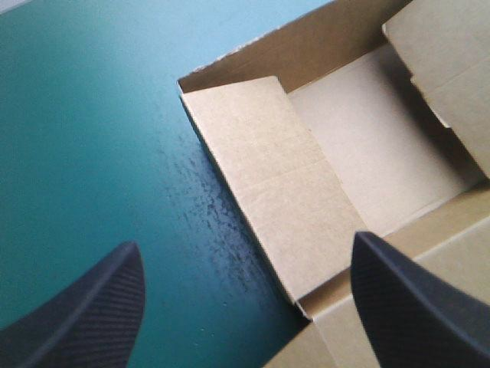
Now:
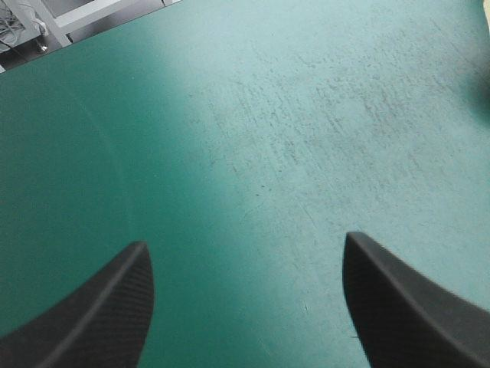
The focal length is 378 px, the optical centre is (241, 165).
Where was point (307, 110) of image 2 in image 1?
hidden
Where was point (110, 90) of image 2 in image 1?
out of view
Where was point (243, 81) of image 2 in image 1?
[164, 149]
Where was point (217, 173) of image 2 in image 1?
hidden
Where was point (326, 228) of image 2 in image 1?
out of view
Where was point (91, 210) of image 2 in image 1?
out of view
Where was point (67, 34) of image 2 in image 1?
out of view
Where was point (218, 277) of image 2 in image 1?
out of view
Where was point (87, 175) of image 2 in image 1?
out of view
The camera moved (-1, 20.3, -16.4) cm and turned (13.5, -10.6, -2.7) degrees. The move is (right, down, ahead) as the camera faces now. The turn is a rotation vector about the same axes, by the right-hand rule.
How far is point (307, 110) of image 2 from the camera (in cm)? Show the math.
Same point in image 1: hidden, so can't triangulate
Estimated depth ≈ 51.9 cm
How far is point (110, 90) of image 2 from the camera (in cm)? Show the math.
Same point in image 1: out of view, so can't triangulate
Estimated depth ≈ 61.4 cm
